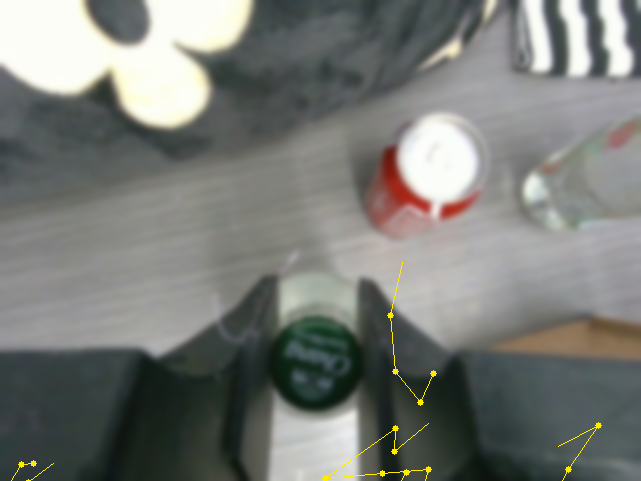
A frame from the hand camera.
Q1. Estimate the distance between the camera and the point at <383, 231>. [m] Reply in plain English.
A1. Around 0.332 meters.

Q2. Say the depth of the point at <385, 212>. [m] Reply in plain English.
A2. I'd estimate 0.279 meters.

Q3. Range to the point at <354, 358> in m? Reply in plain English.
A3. I'd estimate 0.110 meters.

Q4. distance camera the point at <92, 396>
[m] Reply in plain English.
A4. 0.032 meters.

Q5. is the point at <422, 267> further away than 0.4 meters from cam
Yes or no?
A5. No

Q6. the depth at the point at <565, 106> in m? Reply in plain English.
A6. It's about 0.357 meters away.

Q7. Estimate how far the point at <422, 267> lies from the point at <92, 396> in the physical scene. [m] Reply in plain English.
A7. Straight line: 0.322 meters.

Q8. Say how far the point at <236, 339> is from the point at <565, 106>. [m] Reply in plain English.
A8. Roughly 0.392 meters.

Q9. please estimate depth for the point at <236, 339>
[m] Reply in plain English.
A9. It's about 0.087 meters away.

